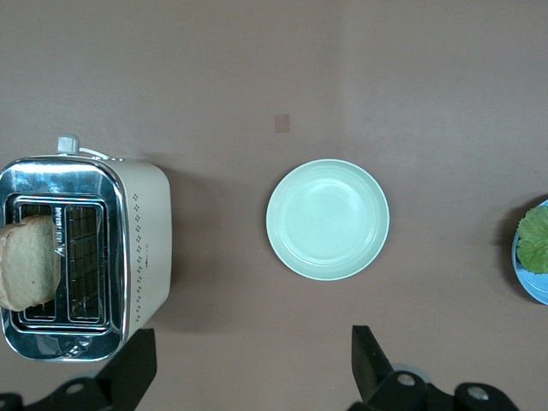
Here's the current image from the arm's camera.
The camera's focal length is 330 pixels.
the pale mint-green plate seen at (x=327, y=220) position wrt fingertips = right: 9.4 cm, up: 0.9 cm, forward: 39.0 cm
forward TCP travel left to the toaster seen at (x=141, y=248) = 25.8 cm
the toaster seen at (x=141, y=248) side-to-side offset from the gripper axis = left: 16.3 cm
